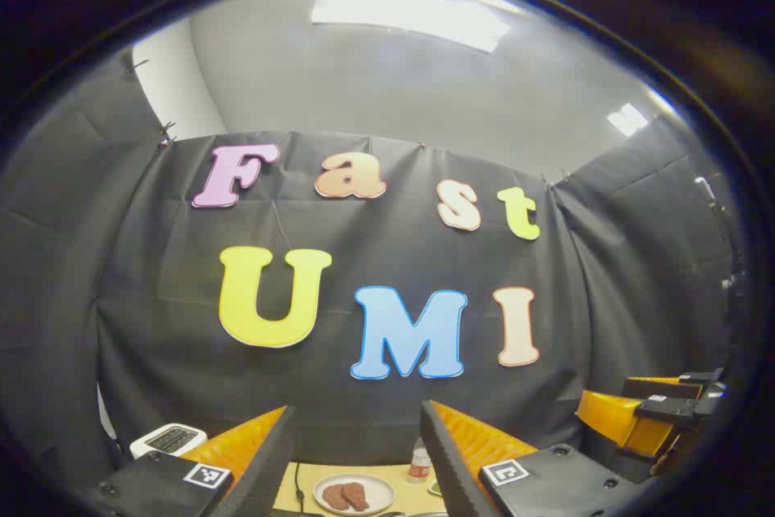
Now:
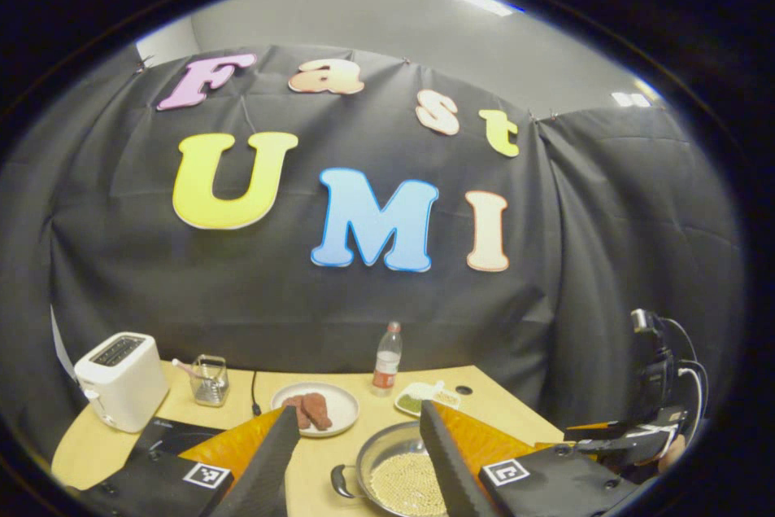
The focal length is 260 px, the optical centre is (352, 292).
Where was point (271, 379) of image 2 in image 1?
[313, 471]
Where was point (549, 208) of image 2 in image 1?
[574, 283]
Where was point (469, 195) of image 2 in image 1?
[497, 294]
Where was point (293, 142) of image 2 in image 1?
[328, 260]
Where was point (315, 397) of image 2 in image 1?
[354, 486]
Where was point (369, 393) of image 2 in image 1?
[405, 481]
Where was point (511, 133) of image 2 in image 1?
[530, 211]
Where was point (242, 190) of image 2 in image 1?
[284, 310]
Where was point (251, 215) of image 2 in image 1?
[295, 336]
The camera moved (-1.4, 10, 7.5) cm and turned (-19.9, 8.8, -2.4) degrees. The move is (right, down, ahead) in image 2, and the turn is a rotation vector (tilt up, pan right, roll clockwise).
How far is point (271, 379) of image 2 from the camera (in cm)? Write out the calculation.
In image 1: (313, 471)
Lens distortion: too large to triangulate
Depth by eye ≈ 69.4 cm
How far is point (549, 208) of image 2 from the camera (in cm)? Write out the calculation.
In image 1: (574, 283)
Lens distortion: too large to triangulate
Depth by eye ≈ 83.4 cm
